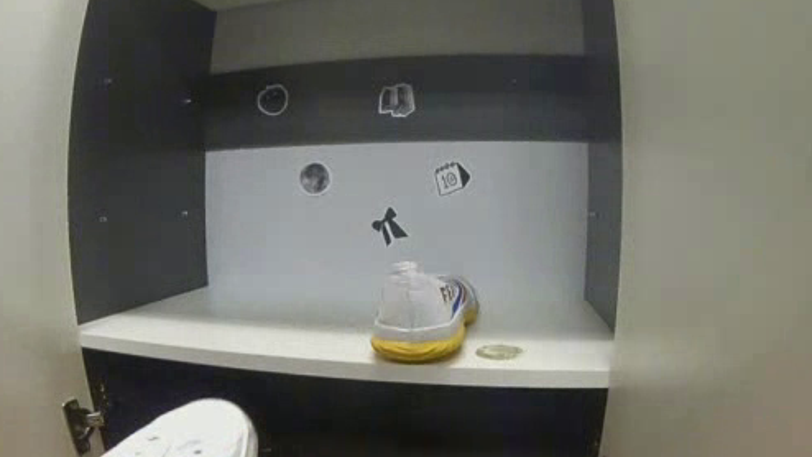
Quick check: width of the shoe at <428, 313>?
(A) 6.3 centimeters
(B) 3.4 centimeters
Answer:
A
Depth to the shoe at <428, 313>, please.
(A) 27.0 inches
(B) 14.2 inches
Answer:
B
